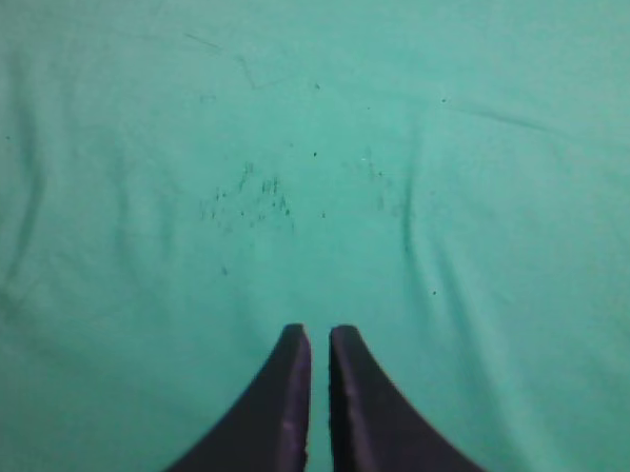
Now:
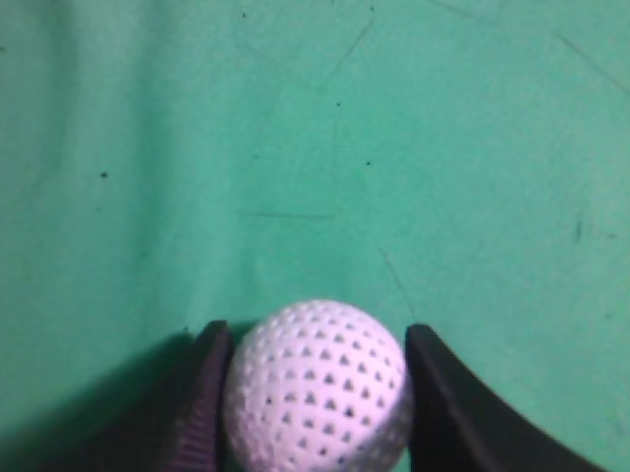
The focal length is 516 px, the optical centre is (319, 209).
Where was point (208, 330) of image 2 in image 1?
on the gripper
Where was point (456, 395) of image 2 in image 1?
on the gripper
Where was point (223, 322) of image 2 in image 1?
on the gripper
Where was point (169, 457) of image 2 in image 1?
on the gripper
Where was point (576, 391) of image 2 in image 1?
[217, 151]
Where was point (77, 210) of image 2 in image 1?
out of view
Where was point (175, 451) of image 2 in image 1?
on the gripper
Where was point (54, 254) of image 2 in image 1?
out of view
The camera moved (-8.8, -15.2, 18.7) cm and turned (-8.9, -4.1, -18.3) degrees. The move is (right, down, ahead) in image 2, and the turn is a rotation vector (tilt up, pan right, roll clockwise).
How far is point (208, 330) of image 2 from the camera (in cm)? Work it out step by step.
Match in image 1: it moves with the camera, so can't triangulate
Depth by eye ≈ 10.9 cm
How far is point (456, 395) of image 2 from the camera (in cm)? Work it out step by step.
Match in image 1: it moves with the camera, so can't triangulate
Depth by eye ≈ 8.5 cm
